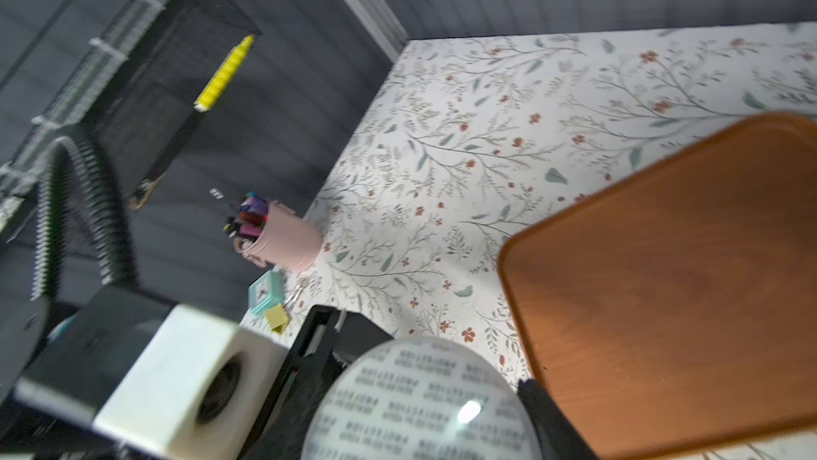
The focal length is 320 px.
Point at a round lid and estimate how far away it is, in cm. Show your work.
Location: (422, 435)
Opposite edges: (312, 423), (530, 423)
Size in the image = 530 − 312 = 218 px
Physical size ≈ 4.5 cm
Distance = focal length × physical size / size in the image = 320 × 4.5 / 218 = 6.6 cm
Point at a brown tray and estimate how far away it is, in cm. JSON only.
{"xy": [705, 297], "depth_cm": 27.8}
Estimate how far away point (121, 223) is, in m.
0.112
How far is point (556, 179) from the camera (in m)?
0.405
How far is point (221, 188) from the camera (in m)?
0.622
